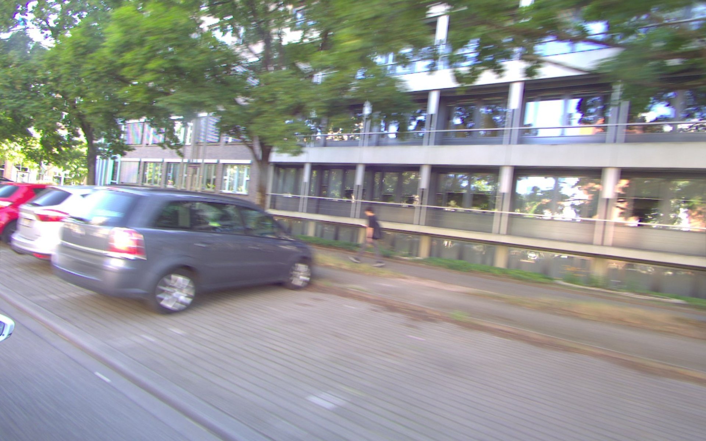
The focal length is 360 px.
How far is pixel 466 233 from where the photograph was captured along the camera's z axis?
1645 cm

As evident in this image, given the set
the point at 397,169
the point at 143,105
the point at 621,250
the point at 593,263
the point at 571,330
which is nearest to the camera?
the point at 571,330

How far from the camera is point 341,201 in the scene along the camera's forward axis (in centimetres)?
2182

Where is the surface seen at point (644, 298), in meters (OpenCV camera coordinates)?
(7.78, 1.78, 9.76)

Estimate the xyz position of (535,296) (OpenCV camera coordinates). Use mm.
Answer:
(4346, 1533, 8693)

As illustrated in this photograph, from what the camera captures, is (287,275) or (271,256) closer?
(271,256)

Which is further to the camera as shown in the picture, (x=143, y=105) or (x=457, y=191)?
(x=457, y=191)

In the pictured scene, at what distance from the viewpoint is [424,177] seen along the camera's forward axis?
700 inches

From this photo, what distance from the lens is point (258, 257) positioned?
5.96m

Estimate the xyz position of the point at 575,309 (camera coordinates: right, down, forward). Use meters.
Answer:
(4.33, 1.50, 7.13)

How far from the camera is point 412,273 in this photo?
1036 centimetres

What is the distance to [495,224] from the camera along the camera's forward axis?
17.0 meters

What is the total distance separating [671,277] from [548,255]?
4.10 metres

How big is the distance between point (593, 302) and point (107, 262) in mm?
9595

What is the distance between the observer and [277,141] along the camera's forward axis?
8.82m

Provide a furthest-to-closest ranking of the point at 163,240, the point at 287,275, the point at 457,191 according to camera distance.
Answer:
the point at 457,191
the point at 287,275
the point at 163,240

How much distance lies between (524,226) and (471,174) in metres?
3.42

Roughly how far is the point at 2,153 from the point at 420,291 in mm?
49847

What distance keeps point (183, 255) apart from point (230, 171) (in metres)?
24.0

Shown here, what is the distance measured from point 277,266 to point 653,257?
1366 cm

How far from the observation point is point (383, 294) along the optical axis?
7.21m

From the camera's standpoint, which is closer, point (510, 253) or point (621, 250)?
point (621, 250)

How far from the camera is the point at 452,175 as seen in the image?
18281 millimetres
